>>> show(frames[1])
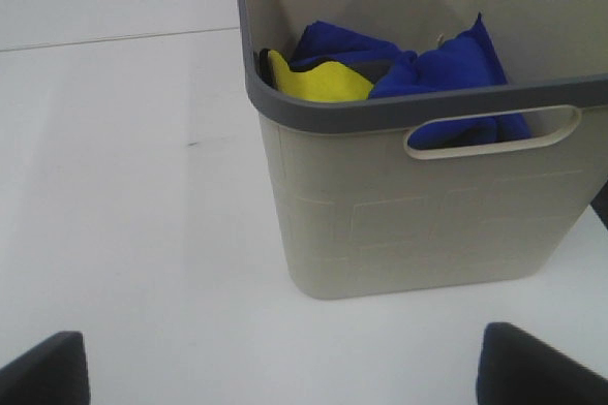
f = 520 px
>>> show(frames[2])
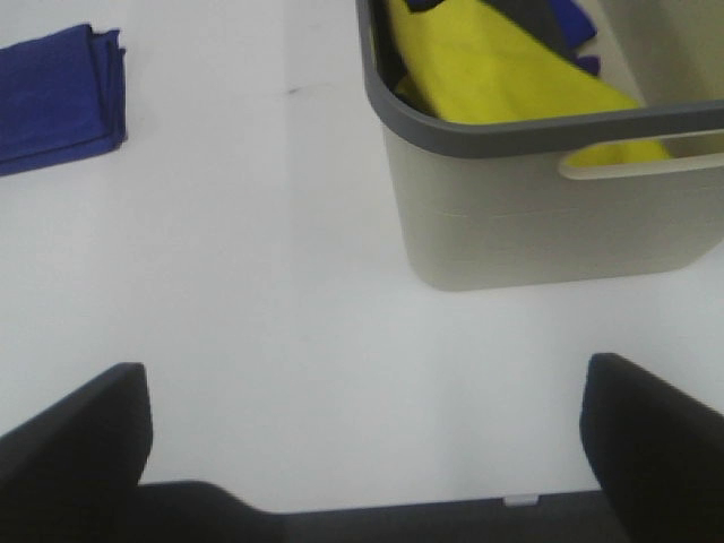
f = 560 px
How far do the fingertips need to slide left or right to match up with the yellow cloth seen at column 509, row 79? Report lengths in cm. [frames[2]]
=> 11.3 cm to the right
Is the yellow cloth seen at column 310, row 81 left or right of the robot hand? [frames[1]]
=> Right
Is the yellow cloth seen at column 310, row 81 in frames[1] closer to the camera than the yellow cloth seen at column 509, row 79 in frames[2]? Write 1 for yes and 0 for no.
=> 0
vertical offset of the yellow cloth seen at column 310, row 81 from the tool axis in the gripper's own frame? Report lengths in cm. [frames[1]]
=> 2.7 cm up
